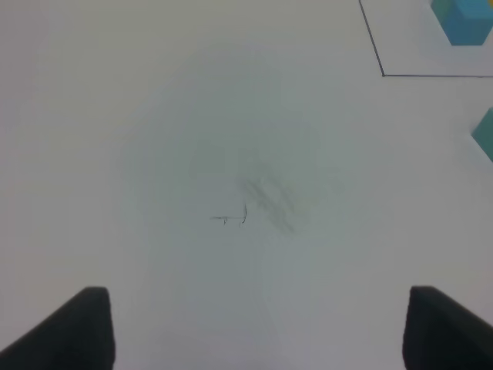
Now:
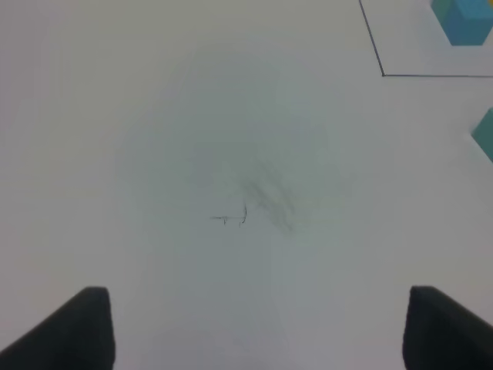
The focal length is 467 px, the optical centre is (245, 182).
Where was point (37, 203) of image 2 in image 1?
[37, 204]
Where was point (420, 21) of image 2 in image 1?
[420, 21]
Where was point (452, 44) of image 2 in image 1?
[452, 44]
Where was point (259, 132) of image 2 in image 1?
[259, 132]
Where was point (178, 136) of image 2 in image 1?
[178, 136]
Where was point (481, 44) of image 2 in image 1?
[480, 44]
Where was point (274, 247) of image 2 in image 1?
[274, 247]
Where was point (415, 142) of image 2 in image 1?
[415, 142]
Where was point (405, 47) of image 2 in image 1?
[405, 47]
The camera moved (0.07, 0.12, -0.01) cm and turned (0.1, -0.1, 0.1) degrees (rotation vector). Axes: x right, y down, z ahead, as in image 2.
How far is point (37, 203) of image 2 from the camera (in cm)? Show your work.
Same point in image 1: (37, 204)
Lens distortion: small
Without the rotation = (37, 204) rotated by (-0.1, 0.1, -0.1) degrees = (38, 205)
Disparity in y = 205 - 203 = 2 px, too small to triangulate
Depth by eye ≈ 37.9 cm
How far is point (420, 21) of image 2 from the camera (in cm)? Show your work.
Same point in image 1: (420, 21)
Lens distortion: small
Without the rotation = (420, 21) rotated by (-0.1, 0.1, -0.1) degrees = (421, 22)
Disparity in x = 421 - 420 = 1 px, too small to triangulate
Depth by eye ≈ 52.1 cm
